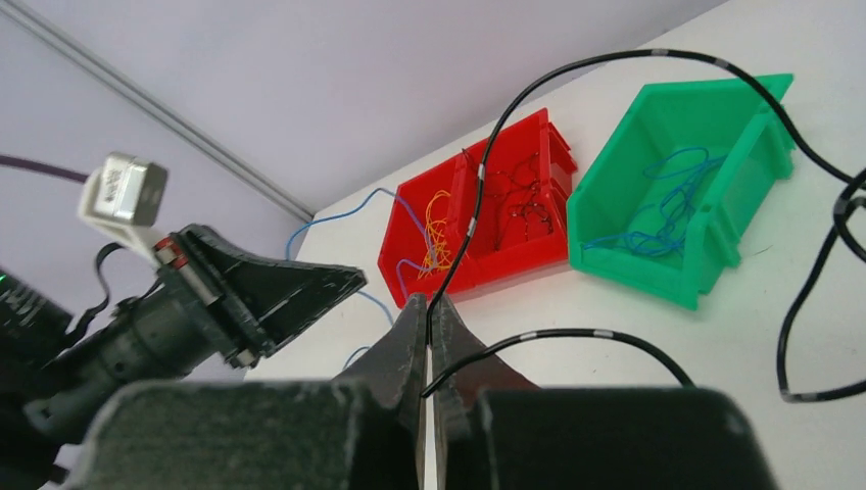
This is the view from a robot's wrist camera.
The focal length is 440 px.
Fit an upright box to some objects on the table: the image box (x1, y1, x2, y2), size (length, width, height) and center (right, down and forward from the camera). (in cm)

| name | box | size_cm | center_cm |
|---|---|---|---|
| green plastic bin | [567, 79, 793, 309] | [17.5, 12.0, 8.0] | [20.7, -4.1, 37.3] |

